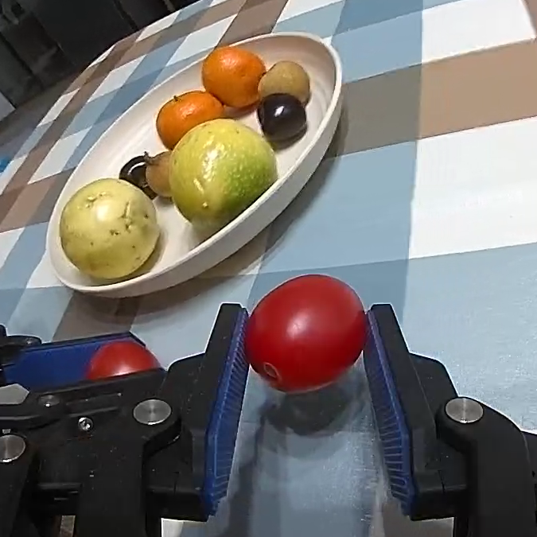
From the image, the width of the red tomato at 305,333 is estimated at 3.1 centimeters.
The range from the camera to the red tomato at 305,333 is 10.9 centimeters.
